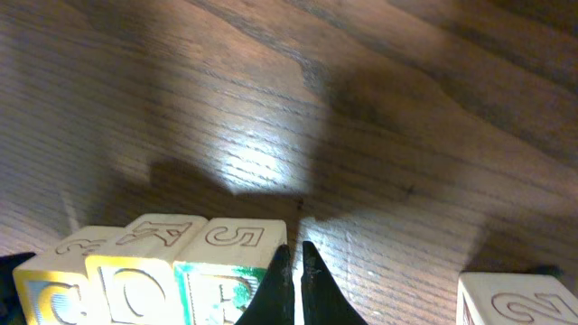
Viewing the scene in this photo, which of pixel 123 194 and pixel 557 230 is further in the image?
pixel 123 194

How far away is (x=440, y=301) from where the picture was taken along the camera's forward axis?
10.9 centimetres

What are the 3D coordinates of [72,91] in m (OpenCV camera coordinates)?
(-0.082, -0.027, 0.112)

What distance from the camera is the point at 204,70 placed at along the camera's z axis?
3.99 inches

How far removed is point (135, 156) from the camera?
115 millimetres

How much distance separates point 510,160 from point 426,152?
1.01 inches

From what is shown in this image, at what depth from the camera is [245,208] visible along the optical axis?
112 mm

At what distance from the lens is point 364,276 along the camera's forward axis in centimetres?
11.1

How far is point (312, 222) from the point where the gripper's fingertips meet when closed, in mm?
21

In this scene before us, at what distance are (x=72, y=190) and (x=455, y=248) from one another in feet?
0.503

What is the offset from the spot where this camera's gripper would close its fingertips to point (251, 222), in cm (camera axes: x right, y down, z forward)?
(-1.3, -1.2, 1.5)

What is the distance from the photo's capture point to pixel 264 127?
0.338ft

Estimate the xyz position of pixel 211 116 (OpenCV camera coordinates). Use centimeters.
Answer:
(-2.7, -1.6, 10.5)

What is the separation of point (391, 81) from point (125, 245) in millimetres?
101

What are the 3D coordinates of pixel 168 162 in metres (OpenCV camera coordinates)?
(-0.045, 0.000, 0.113)

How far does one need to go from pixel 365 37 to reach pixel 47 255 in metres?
0.134

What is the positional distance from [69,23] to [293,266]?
0.116m

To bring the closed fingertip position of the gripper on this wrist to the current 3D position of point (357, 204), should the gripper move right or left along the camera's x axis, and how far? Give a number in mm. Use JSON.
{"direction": "right", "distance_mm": 26}

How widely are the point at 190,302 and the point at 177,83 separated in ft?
0.240

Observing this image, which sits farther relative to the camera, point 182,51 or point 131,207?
point 131,207

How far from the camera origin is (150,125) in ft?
0.361

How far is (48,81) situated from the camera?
0.112 meters

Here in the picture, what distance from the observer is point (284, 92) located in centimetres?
9.9

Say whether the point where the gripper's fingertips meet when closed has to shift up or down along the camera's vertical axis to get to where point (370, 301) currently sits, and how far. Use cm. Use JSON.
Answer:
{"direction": "down", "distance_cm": 2.0}
